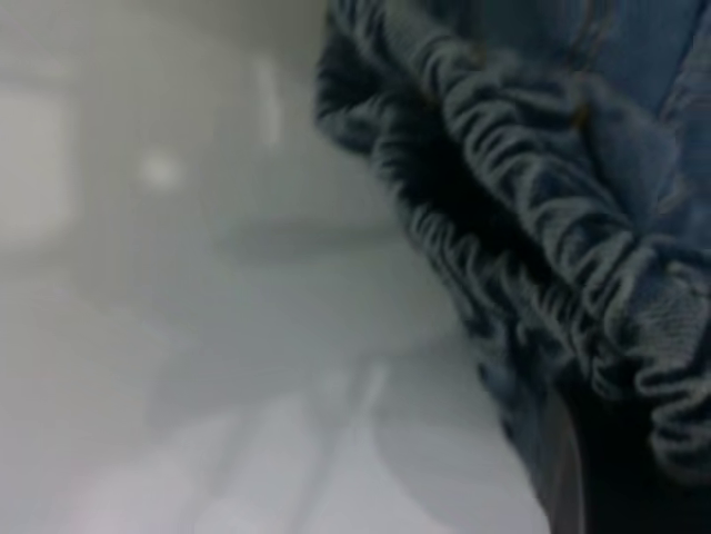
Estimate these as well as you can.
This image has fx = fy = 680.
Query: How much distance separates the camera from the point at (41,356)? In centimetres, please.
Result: 15.3
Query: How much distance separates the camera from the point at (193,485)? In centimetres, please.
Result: 17.0
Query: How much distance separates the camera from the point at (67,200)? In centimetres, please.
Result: 15.1
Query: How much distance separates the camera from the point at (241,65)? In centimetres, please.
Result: 15.9
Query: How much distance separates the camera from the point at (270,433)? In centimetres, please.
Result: 17.5
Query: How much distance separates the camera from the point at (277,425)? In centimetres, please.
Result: 17.5
